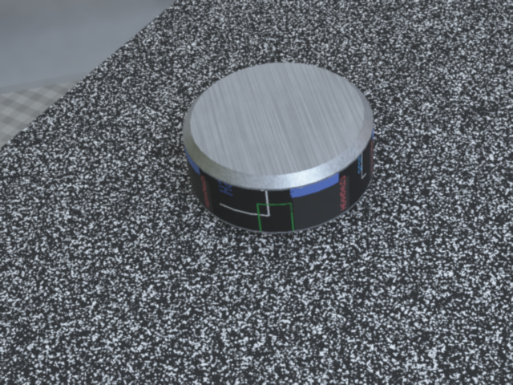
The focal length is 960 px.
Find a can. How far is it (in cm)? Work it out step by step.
Pixel: (280, 147)
Endpoints: (184, 147), (373, 147)
Size in pixels = 373 − 184 = 189 px
Real size ≈ 8.2 cm
Depth = focal length × real size ÷ size in pixels = 960 × 8.2 ÷ 189 = 41.7 cm
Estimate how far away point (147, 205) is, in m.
0.44
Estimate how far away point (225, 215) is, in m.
0.42
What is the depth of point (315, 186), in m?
0.40
